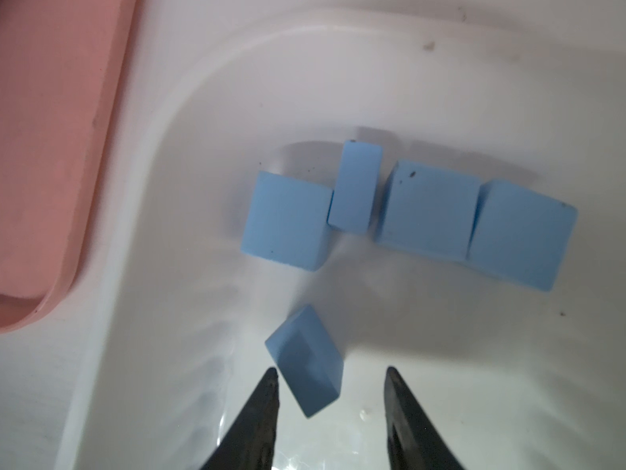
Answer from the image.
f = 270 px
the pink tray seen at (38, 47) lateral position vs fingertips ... 16 centimeters left
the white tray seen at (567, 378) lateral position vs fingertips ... 10 centimeters right
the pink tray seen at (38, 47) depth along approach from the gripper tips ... 10 centimeters
